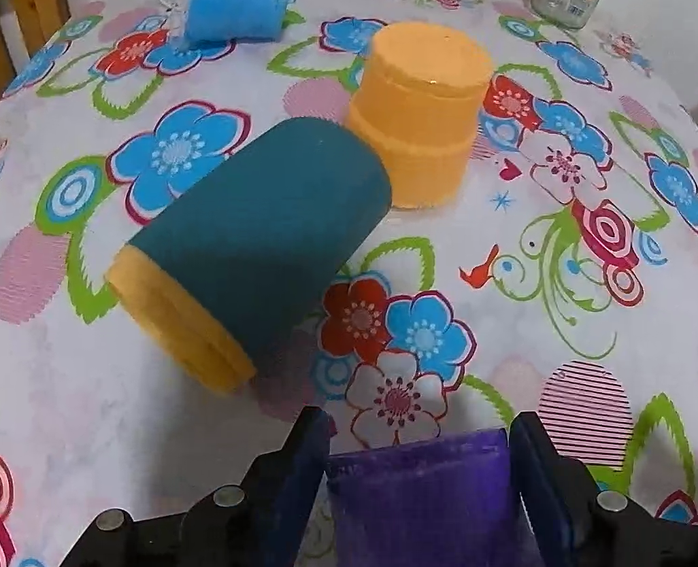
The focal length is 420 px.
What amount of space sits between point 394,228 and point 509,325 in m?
0.073

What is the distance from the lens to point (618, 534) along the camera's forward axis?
0.175 ft

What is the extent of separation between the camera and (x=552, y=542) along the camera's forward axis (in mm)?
65

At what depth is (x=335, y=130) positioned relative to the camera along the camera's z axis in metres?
0.163

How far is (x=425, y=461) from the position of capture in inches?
3.87

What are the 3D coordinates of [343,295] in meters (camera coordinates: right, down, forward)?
(-0.002, 0.005, 0.184)

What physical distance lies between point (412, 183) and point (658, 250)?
180mm

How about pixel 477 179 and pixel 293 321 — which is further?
pixel 477 179

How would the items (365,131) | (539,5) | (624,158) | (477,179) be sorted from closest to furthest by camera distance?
(365,131) < (477,179) < (624,158) < (539,5)

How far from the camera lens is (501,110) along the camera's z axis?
0.263 m

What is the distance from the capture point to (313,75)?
26.0 cm

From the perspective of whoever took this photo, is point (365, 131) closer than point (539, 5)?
Yes

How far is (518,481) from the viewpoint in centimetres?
9.3

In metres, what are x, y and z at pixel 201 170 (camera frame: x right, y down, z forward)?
(-0.081, -0.060, 0.211)

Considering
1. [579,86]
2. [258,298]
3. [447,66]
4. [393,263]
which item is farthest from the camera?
[579,86]

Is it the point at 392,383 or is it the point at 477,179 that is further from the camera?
the point at 477,179

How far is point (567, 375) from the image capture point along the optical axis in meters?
0.174

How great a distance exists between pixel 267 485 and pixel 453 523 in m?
0.046

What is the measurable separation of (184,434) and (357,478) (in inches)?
3.27

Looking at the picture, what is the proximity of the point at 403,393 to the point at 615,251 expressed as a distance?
0.160 m

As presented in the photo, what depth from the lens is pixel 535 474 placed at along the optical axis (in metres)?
0.082

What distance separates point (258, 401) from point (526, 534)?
110 millimetres

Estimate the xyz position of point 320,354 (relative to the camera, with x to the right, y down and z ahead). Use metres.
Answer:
(-0.012, 0.029, 0.170)
